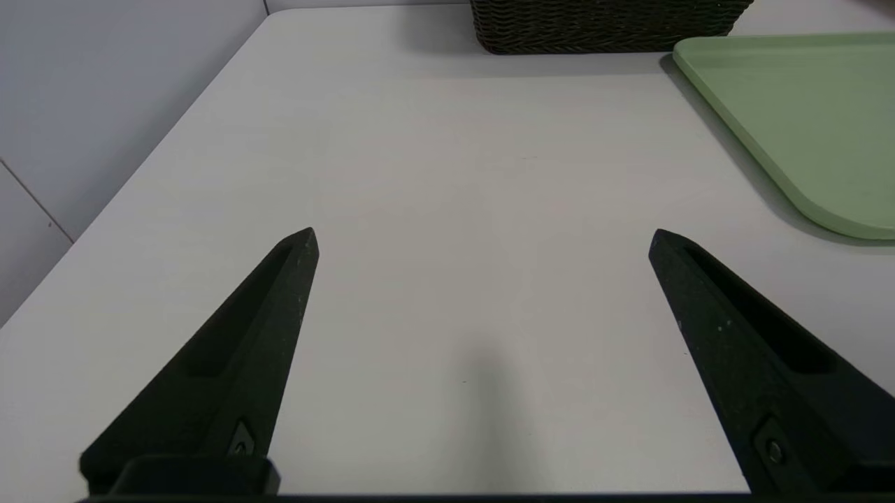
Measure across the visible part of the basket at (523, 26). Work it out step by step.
Real size ≈ 23.9 cm
Opposite edges: (475, 26), (731, 26)
Size in pixels = 731 - 475 = 256 px
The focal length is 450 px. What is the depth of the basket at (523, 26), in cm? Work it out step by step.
Depth = focal length × real size / size in pixels = 450 × 23.9 / 256 = 42.0 cm
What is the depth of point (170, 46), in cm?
37.7
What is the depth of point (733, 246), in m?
0.244
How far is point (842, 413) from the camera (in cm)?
6.6
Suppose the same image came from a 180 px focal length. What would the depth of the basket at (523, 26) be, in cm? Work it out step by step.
Depth = focal length × real size / size in pixels = 180 × 23.9 / 256 = 16.8 cm
